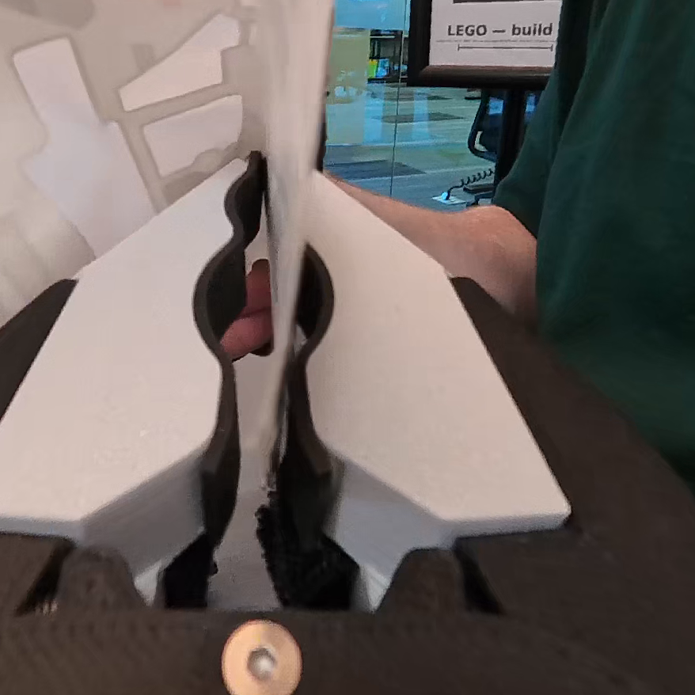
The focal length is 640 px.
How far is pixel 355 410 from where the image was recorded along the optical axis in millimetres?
78

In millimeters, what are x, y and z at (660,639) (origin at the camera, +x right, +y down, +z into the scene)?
(25, 23, 64)

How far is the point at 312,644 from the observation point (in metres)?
0.056

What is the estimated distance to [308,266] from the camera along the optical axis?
0.100 meters

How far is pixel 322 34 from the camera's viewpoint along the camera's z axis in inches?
3.18

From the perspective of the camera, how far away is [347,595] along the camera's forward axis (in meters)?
0.287

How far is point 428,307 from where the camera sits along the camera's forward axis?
0.092 m

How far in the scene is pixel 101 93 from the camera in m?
0.124

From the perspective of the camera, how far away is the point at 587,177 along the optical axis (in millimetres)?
296

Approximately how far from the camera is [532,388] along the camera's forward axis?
3.27 inches
